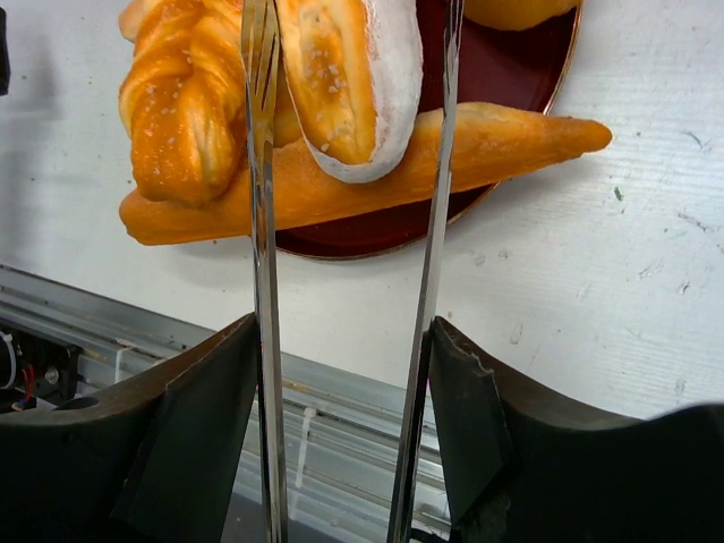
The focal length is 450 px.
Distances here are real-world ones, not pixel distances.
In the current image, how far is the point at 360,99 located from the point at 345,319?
0.585ft

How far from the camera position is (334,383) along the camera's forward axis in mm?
347

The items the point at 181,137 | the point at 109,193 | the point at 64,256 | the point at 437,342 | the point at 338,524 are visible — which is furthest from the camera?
the point at 64,256

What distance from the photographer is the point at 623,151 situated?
255 mm

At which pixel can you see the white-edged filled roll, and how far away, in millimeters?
(352, 77), 196 millimeters

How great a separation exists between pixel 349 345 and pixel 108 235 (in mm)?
276

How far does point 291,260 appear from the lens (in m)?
0.352

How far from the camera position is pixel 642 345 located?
0.843ft

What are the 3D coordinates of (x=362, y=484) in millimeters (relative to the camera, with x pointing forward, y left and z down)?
(340, 0, 165)

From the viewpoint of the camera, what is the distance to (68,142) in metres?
0.451

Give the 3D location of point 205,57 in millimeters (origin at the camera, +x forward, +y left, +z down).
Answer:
(241, 85, -116)

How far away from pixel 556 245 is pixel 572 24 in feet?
0.403

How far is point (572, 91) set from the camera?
265 mm

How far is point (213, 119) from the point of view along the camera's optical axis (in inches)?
9.46

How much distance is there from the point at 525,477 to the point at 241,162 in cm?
24.0

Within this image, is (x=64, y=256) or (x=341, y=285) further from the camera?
(x=64, y=256)

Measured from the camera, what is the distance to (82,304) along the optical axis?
46.6 cm

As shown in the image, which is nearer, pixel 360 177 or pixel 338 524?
pixel 360 177
